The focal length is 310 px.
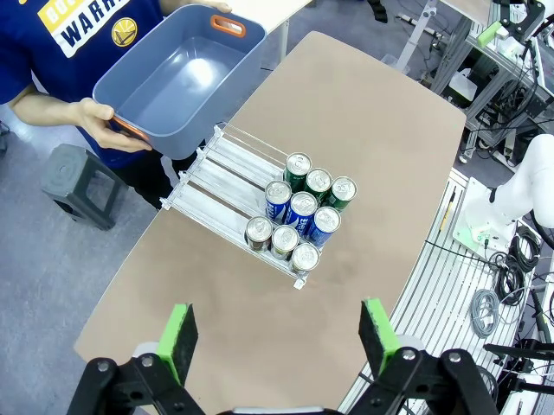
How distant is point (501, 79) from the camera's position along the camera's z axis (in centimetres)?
128.4

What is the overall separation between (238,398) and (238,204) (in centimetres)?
44.0

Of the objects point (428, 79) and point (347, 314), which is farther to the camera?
point (428, 79)

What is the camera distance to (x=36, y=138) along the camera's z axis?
1.72m

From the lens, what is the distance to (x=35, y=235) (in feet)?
5.07

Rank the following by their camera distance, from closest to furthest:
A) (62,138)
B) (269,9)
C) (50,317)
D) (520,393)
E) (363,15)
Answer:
(520,393) < (269,9) < (50,317) < (62,138) < (363,15)

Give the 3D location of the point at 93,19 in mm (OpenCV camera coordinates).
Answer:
(-357, -381, 422)

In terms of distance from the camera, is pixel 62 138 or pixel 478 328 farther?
pixel 62 138

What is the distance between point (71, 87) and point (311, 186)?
1.725ft

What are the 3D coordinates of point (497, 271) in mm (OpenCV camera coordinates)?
(589, 138, 710)

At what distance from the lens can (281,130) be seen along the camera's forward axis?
77.6cm

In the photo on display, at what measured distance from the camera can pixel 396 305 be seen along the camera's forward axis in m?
0.68

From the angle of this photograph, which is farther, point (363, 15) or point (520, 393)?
point (363, 15)

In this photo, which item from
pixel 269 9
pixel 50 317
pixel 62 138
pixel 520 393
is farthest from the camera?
pixel 62 138

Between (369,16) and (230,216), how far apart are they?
7.798 ft

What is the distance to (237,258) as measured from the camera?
0.68 meters

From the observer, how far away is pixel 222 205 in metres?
0.71

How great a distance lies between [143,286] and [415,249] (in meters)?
0.64

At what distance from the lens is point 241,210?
2.350 ft

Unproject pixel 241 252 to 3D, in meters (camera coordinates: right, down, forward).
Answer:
(-0.093, 0.071, 0.686)

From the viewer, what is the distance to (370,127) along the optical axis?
2.632 ft

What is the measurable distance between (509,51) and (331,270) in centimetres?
138.3

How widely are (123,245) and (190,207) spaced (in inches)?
44.11
